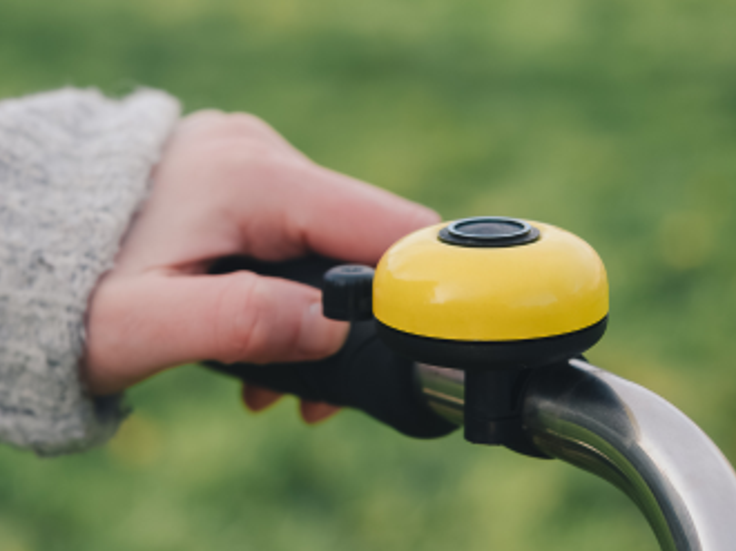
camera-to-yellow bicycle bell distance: 36.9 cm
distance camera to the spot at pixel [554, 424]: 38.6 cm
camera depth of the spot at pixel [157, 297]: 46.0 cm
